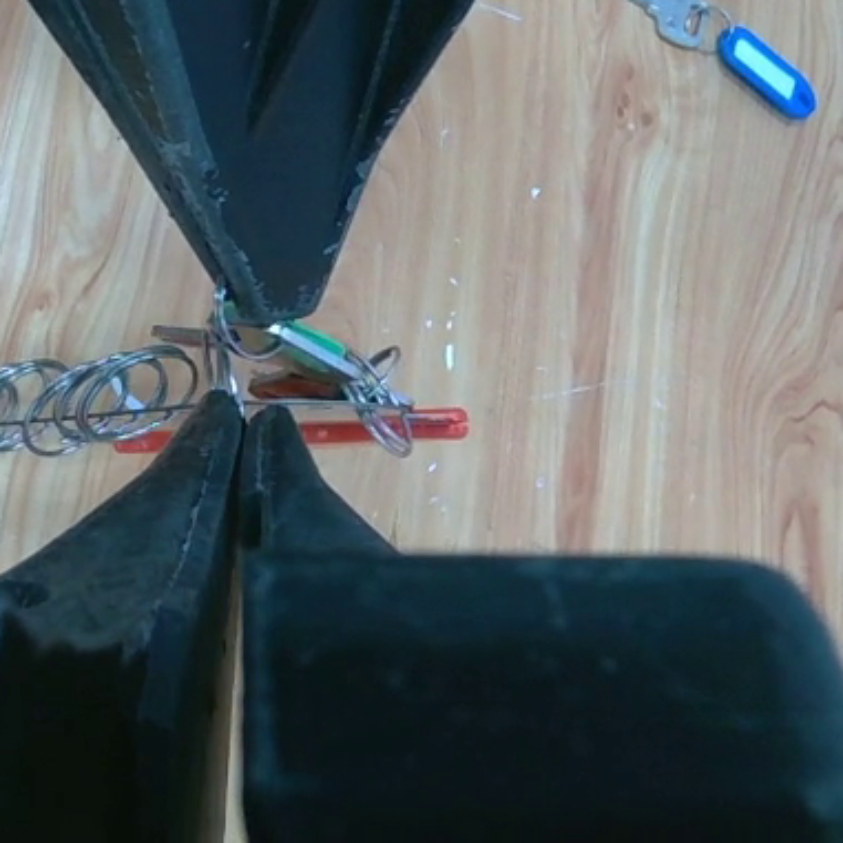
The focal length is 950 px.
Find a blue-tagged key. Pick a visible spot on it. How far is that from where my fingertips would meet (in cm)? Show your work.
Where the fingertips would meet: pixel (246, 421), depth ~ 14.9 cm
Blue-tagged key: pixel (753, 63), depth ~ 37.1 cm
Forward = object depth - fingertip depth = 37.1 - 14.9 = 22.2 cm
Right of the fingertips ~ 19.0 cm
Down from the fingertips ~ -11.4 cm
Total distance = sqrt(forward**2 + right**2 + down**2) = sqrt(22.2**2 + 19.0**2 + (-11.4)**2) = 31.4 cm
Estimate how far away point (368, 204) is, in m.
0.33
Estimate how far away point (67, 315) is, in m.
0.30
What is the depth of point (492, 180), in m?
0.34
